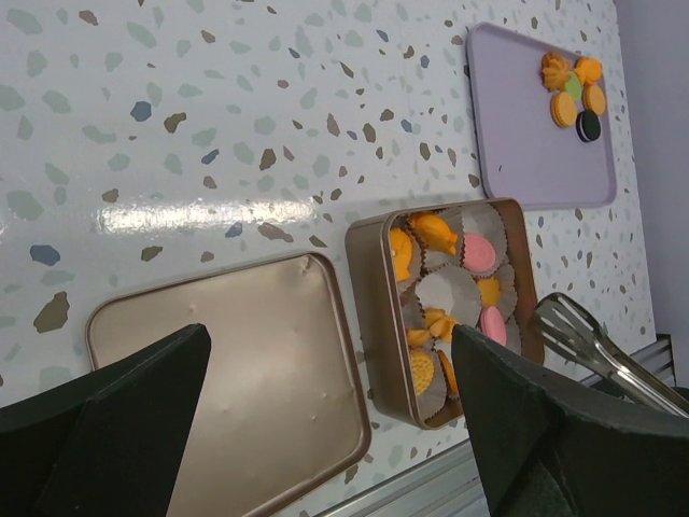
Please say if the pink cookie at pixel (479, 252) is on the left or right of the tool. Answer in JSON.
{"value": "right"}
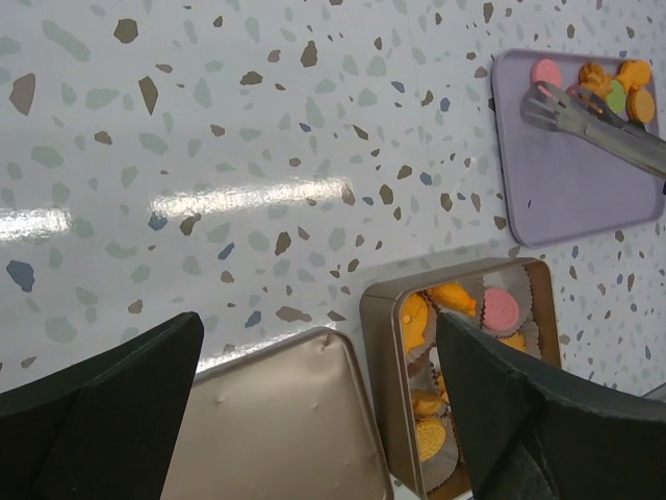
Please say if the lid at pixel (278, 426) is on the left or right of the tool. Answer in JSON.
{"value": "left"}
